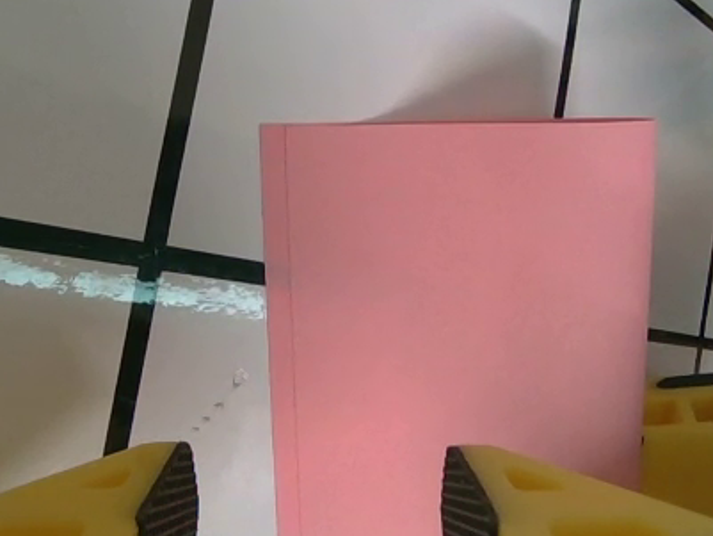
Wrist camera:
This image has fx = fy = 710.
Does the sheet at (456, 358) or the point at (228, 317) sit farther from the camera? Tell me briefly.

The sheet at (456, 358) lies farther out.

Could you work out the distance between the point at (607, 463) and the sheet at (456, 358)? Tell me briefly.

4.7 centimeters

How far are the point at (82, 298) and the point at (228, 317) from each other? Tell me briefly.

About 2.5 centimeters apart.

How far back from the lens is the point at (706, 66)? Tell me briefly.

Close to 22.6 centimeters.

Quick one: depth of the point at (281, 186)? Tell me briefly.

About 12.2 centimeters.

